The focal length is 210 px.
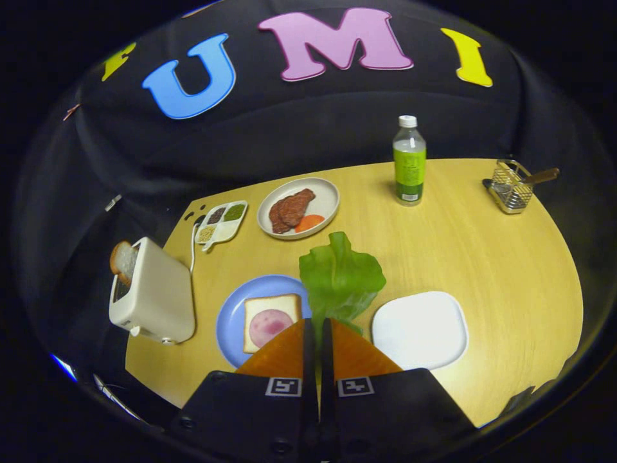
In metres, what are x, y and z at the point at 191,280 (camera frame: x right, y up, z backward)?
(-0.291, -0.135, -0.452)

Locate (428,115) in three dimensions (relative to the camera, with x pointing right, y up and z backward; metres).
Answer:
(0.345, 0.402, -0.458)

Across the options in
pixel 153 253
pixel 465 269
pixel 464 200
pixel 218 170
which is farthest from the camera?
pixel 218 170

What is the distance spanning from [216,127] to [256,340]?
0.66 meters

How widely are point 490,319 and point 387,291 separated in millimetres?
187

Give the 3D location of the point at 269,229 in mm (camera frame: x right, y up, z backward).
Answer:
(-90, 6, -482)

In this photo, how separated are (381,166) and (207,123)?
56.1cm

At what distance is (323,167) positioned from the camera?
65.1 cm

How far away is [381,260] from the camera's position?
1.143ft

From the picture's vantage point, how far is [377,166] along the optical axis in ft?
1.89

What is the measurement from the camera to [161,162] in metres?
0.65

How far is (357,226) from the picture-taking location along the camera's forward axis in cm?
42.6

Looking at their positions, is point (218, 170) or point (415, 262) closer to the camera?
point (415, 262)

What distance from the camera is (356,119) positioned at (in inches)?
20.01

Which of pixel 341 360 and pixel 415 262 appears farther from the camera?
pixel 415 262

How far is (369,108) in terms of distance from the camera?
0.48 m

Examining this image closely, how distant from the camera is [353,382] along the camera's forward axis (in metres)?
0.06

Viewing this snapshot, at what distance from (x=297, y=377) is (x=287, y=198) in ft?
1.56

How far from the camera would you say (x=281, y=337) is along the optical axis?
11.0cm

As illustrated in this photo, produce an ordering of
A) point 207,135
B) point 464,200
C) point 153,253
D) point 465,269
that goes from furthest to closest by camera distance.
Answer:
point 207,135
point 464,200
point 153,253
point 465,269

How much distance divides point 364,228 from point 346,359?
35.3 centimetres

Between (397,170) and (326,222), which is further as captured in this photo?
(326,222)

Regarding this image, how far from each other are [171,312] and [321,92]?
0.68 metres
